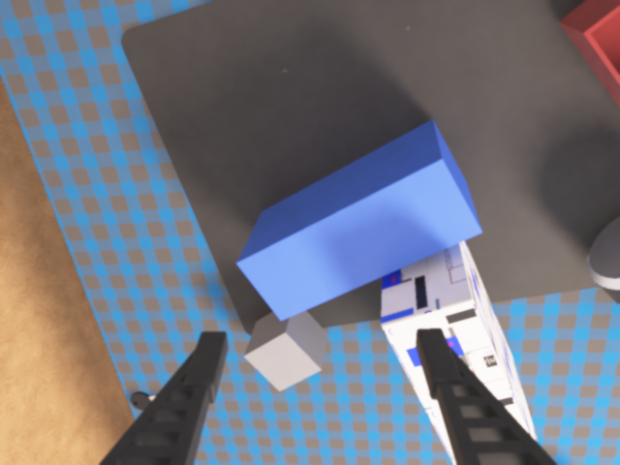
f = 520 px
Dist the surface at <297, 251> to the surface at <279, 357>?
About 11.4 cm.
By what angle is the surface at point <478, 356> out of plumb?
About 90°.
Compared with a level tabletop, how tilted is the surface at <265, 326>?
About 90°.
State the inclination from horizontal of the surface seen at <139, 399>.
About 1°.
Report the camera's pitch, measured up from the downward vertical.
About 30°.
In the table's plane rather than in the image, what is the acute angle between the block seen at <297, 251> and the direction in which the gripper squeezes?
About 31°.
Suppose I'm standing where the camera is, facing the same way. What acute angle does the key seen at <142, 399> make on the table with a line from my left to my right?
About 40°.
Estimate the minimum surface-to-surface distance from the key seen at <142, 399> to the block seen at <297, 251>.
About 19.6 cm.
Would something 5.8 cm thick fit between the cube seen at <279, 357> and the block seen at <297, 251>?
No.
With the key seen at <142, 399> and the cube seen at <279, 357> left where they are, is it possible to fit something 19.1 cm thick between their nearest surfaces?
No.
